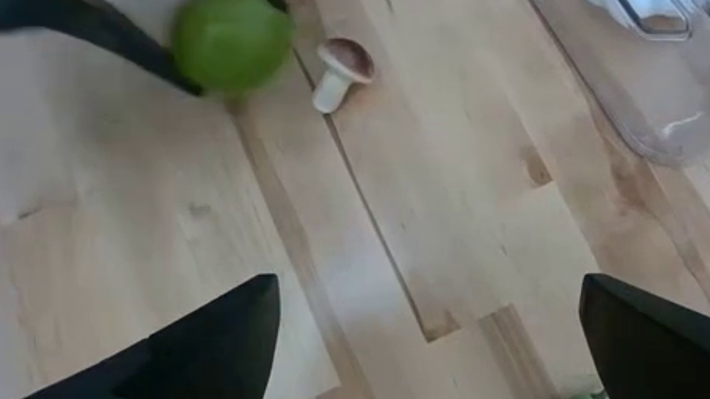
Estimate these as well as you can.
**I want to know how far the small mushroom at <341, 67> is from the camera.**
238 millimeters

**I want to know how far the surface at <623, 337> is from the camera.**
90 millimeters

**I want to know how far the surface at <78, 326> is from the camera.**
253 millimeters

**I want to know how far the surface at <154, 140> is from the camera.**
269 millimeters

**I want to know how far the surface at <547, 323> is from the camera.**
221 millimeters

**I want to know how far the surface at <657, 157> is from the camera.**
229 millimeters

